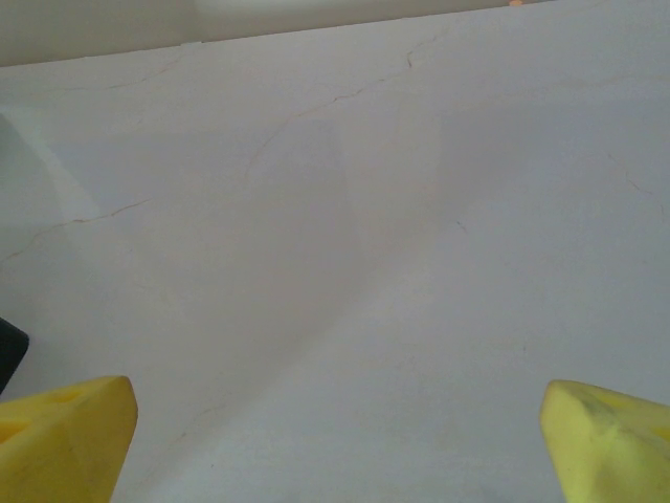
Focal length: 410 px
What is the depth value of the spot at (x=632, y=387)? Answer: 0.149 meters.
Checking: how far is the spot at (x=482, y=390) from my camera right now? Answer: 0.156 meters.
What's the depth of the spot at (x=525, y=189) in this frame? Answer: 0.216 meters.
